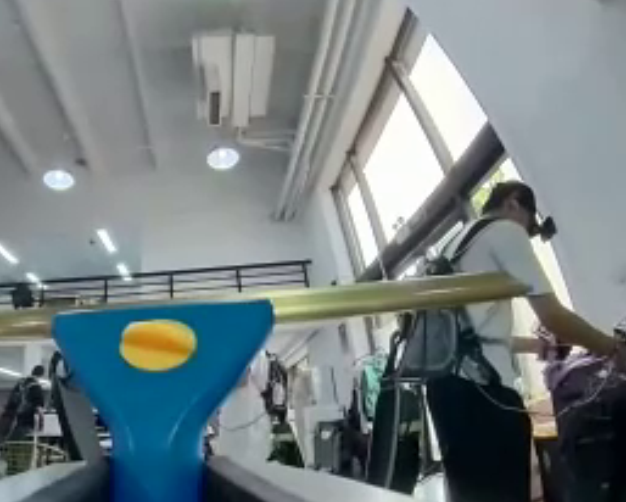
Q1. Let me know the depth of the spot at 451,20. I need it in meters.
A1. The spot at 451,20 sits about 3.062 meters away.

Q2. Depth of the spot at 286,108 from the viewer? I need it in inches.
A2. 236.1 inches from the camera.

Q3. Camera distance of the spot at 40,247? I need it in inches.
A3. Roughly 232.0 inches.

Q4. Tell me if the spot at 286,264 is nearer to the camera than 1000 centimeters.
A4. Yes.

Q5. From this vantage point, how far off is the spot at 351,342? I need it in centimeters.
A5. 570.1 centimeters.

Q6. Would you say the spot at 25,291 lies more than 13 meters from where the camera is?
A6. No.

